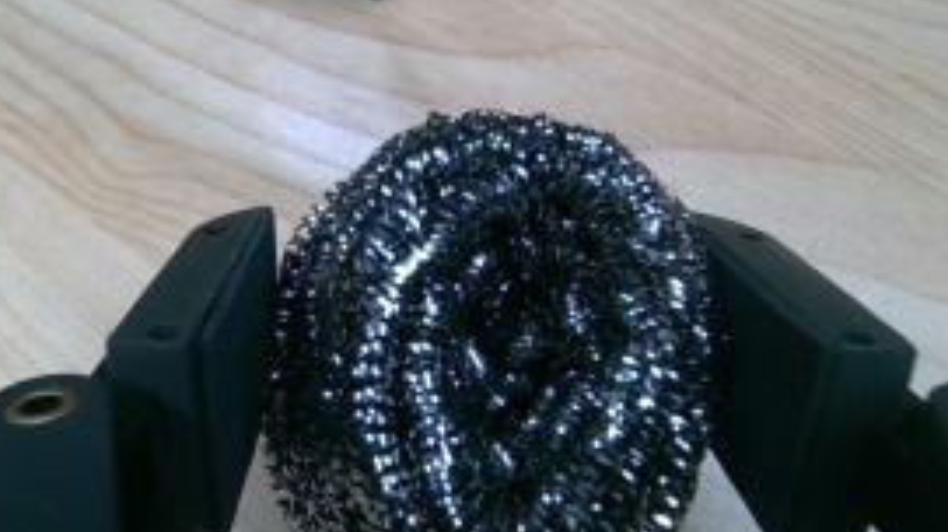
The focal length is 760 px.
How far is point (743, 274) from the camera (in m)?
0.086
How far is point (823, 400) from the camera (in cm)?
7.2
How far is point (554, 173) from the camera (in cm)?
8.7
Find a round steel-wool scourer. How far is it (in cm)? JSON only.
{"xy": [487, 418], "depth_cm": 7.9}
